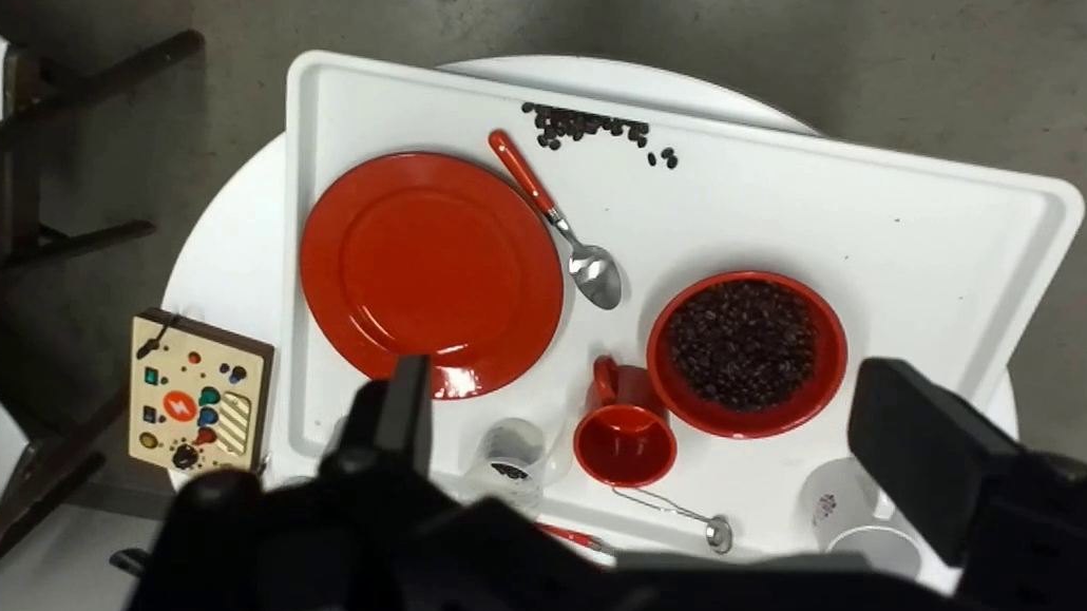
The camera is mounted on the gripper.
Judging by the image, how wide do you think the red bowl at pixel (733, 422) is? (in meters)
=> 0.165
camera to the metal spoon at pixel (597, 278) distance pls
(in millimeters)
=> 706
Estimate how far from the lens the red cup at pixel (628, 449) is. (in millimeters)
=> 725
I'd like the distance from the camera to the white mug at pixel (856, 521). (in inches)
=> 26.4
